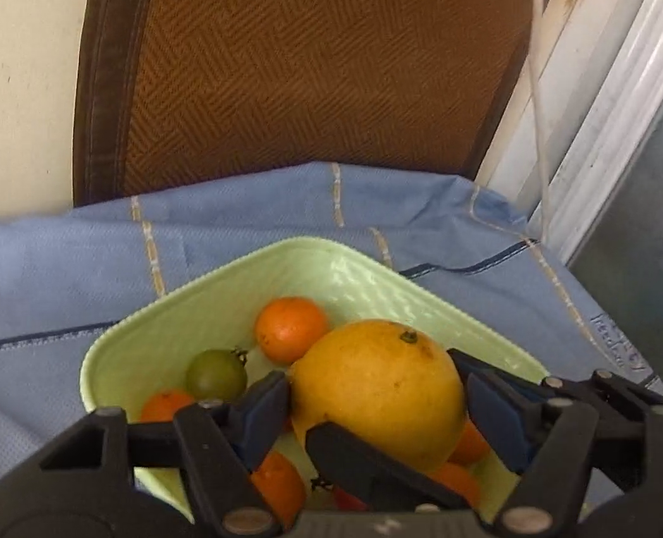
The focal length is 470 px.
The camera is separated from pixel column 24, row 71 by 0.232 metres.
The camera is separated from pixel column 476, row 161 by 0.476 metres.
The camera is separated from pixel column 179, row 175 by 0.327 metres.
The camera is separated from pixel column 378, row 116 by 0.371 metres.
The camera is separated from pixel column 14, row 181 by 0.273 metres.
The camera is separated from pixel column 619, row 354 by 0.352 metres.
